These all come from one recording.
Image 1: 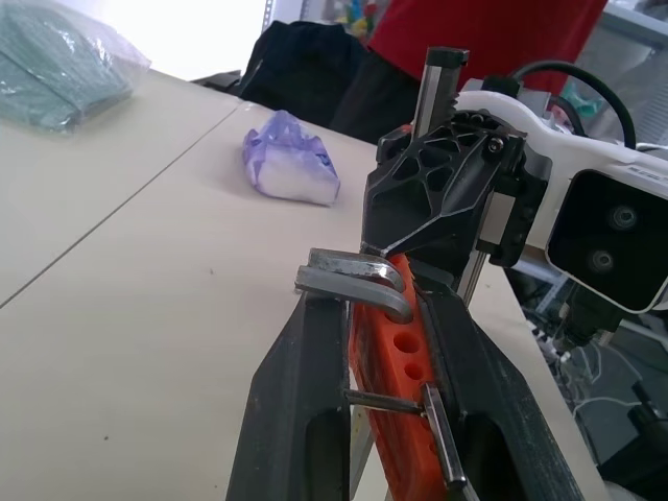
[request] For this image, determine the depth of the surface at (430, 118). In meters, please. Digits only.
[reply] 0.136
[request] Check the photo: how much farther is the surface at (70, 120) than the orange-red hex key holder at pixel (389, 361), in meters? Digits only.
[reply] 0.336
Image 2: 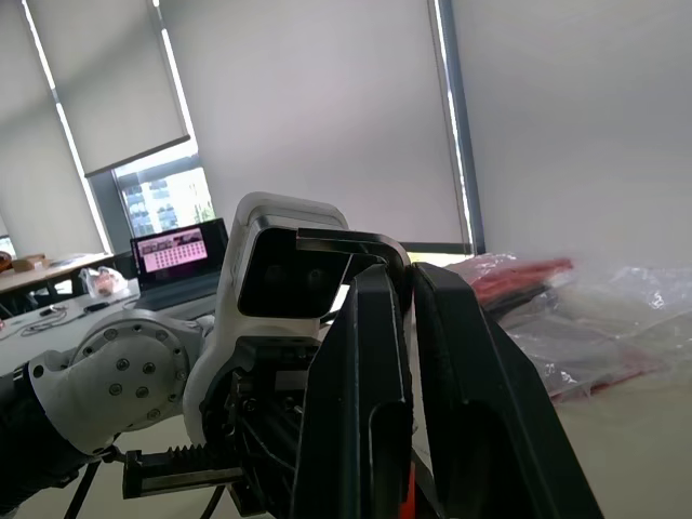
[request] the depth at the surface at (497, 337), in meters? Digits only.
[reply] 0.070
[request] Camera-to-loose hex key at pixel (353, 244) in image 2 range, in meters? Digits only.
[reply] 0.106
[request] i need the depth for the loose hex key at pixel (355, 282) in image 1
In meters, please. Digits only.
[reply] 0.075
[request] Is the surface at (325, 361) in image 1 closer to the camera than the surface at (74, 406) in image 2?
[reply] Yep
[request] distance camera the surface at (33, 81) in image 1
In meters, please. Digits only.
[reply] 0.395
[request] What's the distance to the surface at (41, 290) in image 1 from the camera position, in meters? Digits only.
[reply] 0.243
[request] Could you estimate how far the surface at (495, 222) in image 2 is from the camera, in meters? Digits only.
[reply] 0.916
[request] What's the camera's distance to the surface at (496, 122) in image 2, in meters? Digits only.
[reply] 0.839
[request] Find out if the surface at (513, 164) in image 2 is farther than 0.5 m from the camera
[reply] Yep
